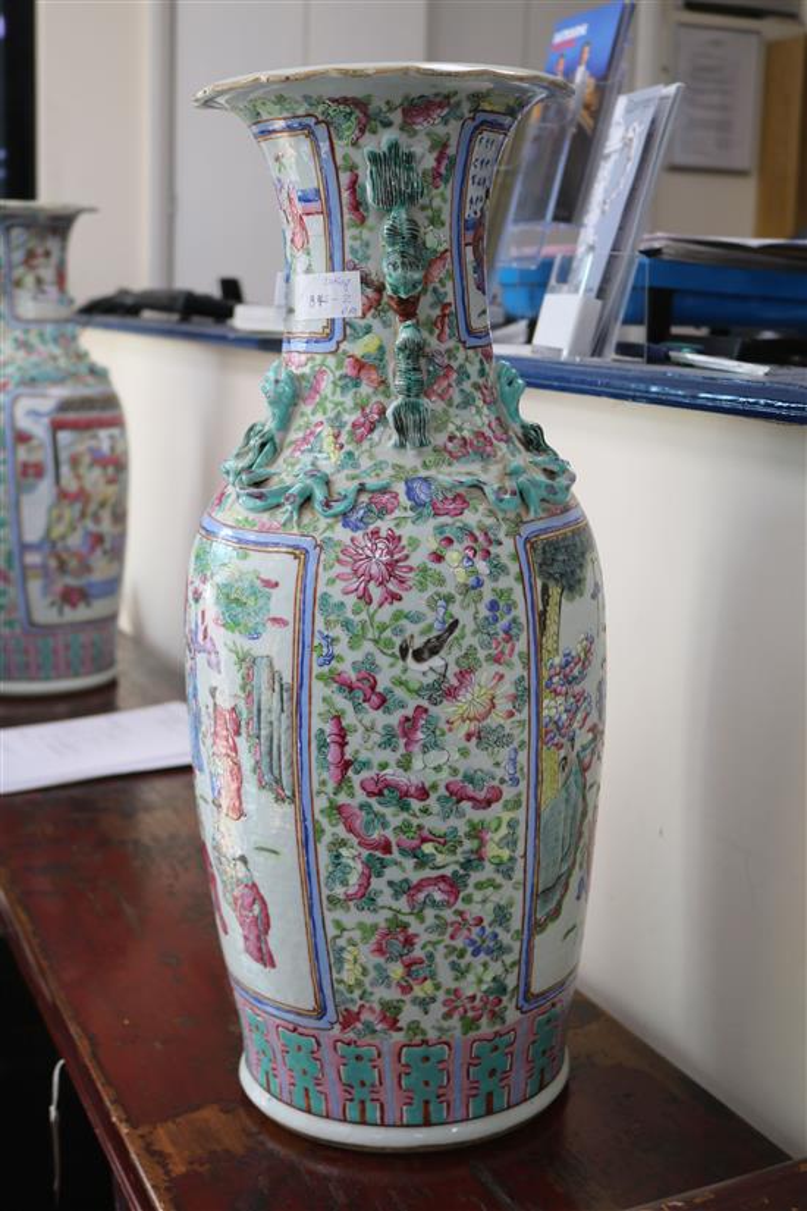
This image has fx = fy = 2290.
Q: In the real world, how long is the framed notice? Round it. Don't use digits.
A: thirty centimetres
Q: How far off is the framed notice from whoever took this picture? Round it. Don't use digits.
A: four hundred eighty-nine centimetres
